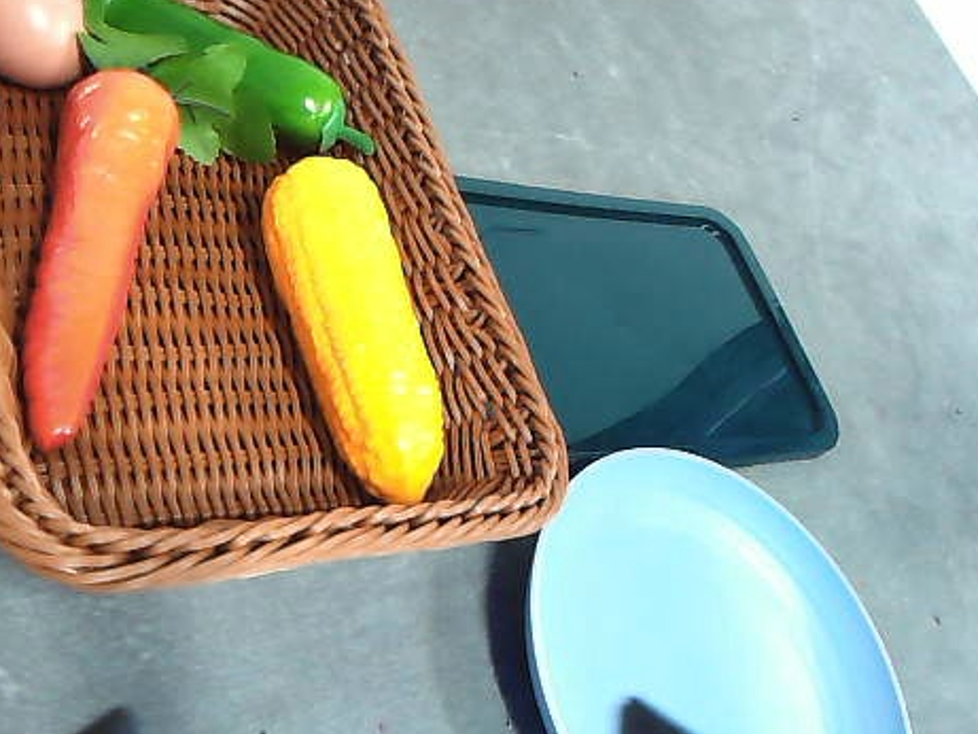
Q: In the camera image, is it false that the green pepper at <228, 75> isn't on the reddish round fruit at <15, 20>'s left? Format: JSON
A: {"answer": "no"}
Q: When a scanner sweeps this picture from top to bottom, does it reach the yellow corn at <355, 325> earlier than the reddish round fruit at <15, 20>? Format: JSON
A: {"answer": "no"}
Q: After a pan to centre the light-blue plate at <715, 635> that goes twice as far as needed, on which side of centre does the light-blue plate at <715, 635> end up, right or left? Format: JSON
A: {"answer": "left"}
Q: From the camera's view, does putting your hand on the left side of the green pepper at <228, 75> and pushing move the green pepper at <228, 75> toward the reddish round fruit at <15, 20>? Format: JSON
A: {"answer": "no"}
Q: If I add a logo on one half, which half keeps it off the carrot at <92, 230>, right or left? Format: JSON
A: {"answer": "right"}
Q: When handing tools across in bottom-to-top image order, which of the yellow corn at <355, 325> or the reddish round fruit at <15, 20> passes over last? Format: JSON
A: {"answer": "the reddish round fruit"}
